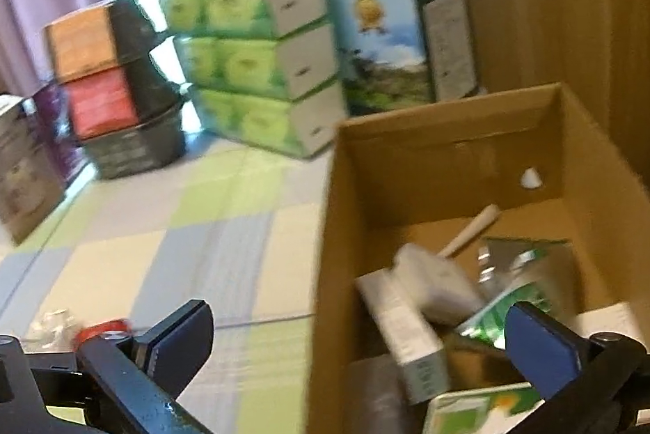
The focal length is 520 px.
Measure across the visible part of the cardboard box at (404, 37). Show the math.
Real size: about 18.4 cm
Endpoints: (338, 50), (469, 26)
Apparent size = sqrt((469 - 338)^2 + (50 - 26)^2) = 133 px
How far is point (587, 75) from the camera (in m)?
0.850
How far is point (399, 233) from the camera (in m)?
0.529
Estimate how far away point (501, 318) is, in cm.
32.9
